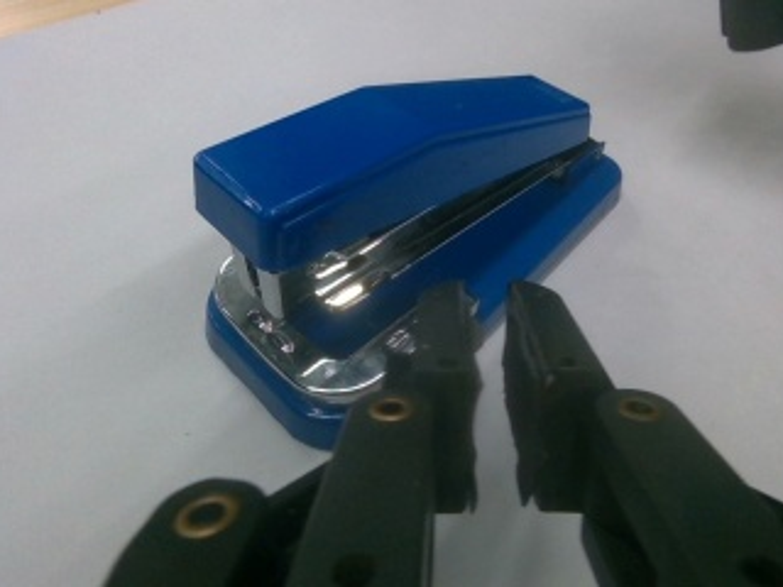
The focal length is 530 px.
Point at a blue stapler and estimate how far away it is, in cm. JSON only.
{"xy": [417, 187], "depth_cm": 10.8}
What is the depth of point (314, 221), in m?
0.090
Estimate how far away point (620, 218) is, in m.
0.177
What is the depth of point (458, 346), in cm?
8.2
